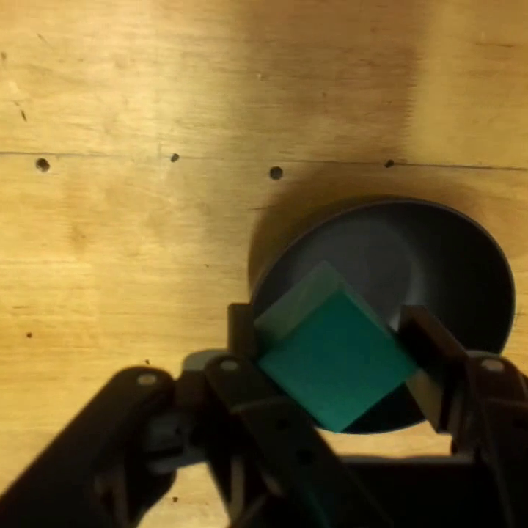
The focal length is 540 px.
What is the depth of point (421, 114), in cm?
35.4
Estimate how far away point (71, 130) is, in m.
0.356
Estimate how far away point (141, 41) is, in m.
0.336
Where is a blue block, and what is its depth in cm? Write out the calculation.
Position in the image: (339, 360)
Endpoints: (279, 298), (375, 405)
Span in pixels = sqrt((375 - 279)^2 + (405 - 298)^2) = 144 px
Physical span ≈ 4.1 cm
Depth = focal length * physical span / span in pixels = 540 * 4.1 / 144 = 15.4 cm
